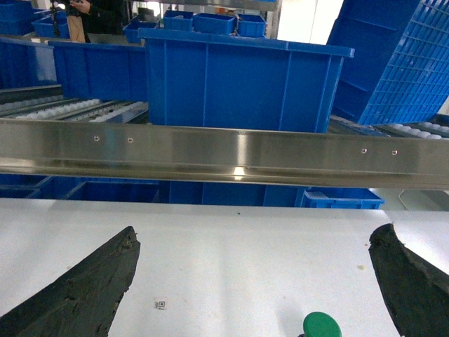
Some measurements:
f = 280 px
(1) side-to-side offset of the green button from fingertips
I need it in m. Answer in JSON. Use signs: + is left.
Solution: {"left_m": -0.091}
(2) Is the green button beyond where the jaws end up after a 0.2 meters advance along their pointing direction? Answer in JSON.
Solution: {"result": false}
